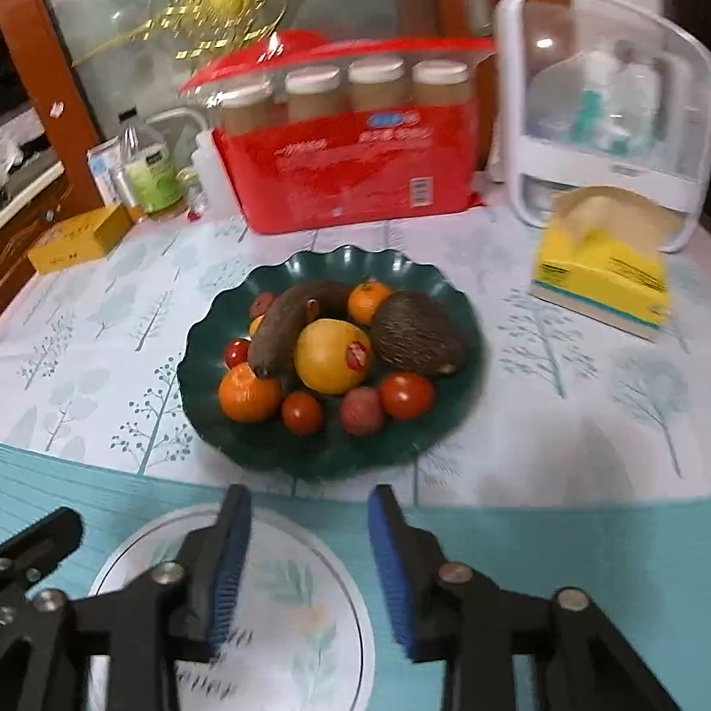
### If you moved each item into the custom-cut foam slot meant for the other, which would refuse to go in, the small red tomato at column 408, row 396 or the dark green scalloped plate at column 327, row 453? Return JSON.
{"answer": "the dark green scalloped plate"}

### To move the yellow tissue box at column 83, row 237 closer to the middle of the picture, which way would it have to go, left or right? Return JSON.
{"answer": "right"}

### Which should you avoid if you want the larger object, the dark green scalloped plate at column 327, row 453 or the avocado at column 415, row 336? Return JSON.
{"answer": "the avocado"}

